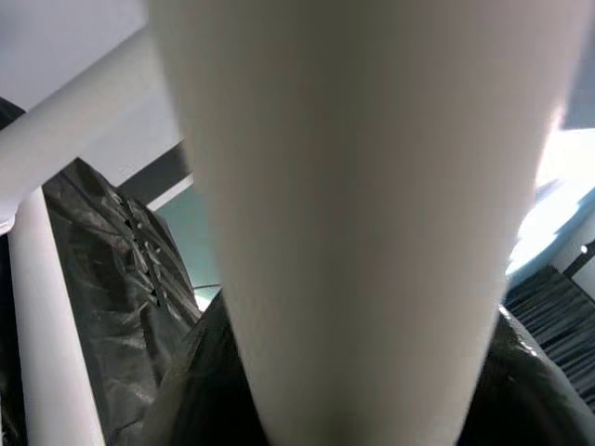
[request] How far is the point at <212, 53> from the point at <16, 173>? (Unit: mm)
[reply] It comes to 237 mm.
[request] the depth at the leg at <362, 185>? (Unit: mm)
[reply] Around 42 mm.
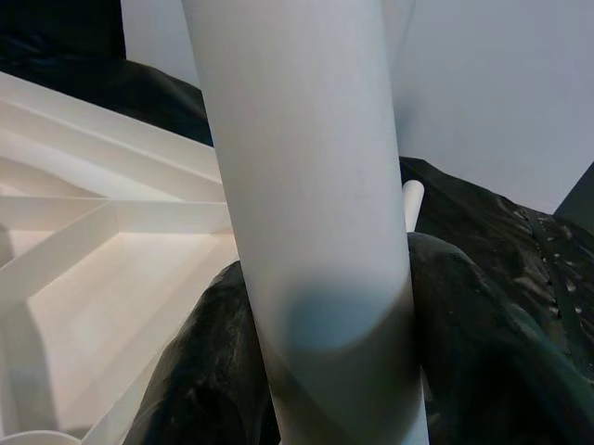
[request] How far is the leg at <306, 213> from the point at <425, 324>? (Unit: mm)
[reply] It comes to 30 mm.
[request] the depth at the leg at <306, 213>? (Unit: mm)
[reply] Around 62 mm.
